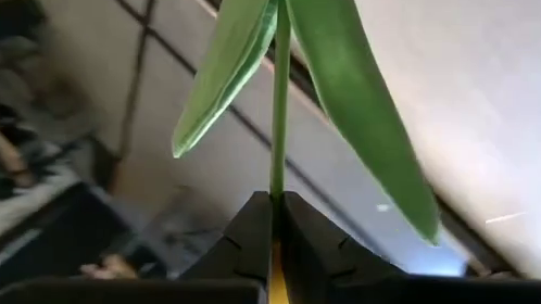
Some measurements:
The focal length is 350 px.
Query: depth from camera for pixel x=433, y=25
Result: Depth: 31.3 centimeters.
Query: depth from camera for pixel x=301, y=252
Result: Depth: 7.4 centimeters.
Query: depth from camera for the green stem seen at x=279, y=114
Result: Depth: 9.9 centimeters.
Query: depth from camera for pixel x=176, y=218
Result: Depth: 330.9 centimeters.
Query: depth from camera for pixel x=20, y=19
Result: Depth: 259.1 centimeters.
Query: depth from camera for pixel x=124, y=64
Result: Depth: 241.4 centimeters.
